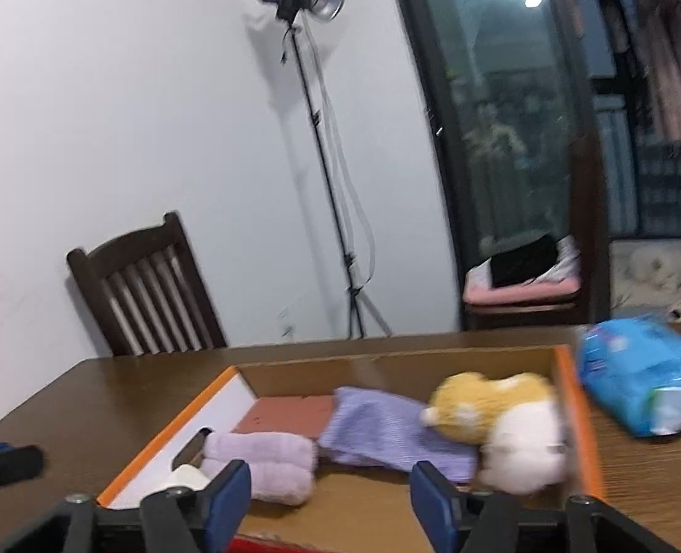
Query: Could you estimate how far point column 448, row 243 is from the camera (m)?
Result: ~1.805 m.
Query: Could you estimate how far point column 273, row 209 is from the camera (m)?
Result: ~1.742 m.
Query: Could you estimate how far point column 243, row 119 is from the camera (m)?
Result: ~1.618 m.
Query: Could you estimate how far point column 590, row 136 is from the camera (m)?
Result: ~1.240 m.
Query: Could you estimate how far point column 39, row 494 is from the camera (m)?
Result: ~0.405 m.
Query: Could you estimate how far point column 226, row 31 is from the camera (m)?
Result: ~1.542 m.
